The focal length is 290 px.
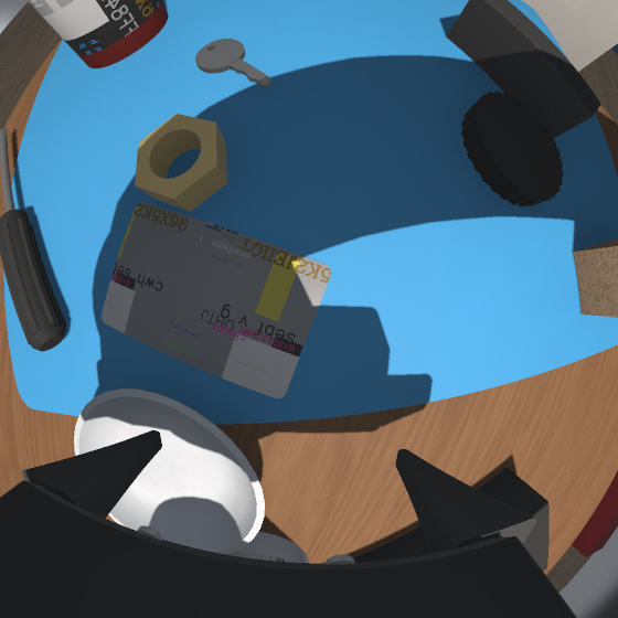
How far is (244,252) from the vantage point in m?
0.102

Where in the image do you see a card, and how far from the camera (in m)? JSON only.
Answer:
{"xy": [214, 298], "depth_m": 0.103}

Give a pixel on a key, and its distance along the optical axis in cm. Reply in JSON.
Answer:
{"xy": [227, 60], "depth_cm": 9.4}

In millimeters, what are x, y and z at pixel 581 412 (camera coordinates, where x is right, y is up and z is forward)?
(178, -67, 117)

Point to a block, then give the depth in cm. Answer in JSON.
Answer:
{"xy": [518, 73], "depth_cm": 8.5}

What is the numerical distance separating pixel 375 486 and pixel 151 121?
0.648 feet

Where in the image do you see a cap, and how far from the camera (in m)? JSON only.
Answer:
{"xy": [512, 149], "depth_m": 0.092}

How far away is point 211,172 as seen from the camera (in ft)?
0.283

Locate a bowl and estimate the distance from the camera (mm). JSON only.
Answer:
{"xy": [182, 473], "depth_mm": 103}

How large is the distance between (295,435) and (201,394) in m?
0.041

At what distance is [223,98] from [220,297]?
0.089 meters

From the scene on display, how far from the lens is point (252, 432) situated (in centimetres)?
10.8

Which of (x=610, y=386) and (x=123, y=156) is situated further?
(x=610, y=386)

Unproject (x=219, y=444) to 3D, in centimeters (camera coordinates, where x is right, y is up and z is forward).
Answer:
(-3.5, -5.2, 9.8)

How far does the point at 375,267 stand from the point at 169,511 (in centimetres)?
14.6

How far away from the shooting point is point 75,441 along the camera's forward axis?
0.274 feet

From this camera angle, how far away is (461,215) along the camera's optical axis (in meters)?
0.106

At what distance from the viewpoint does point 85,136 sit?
96 millimetres

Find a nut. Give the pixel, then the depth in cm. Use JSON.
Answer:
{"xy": [172, 146], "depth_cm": 9.2}

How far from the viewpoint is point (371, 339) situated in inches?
4.21

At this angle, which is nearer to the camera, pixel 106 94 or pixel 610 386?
pixel 106 94

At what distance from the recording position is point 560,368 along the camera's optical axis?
0.114 metres
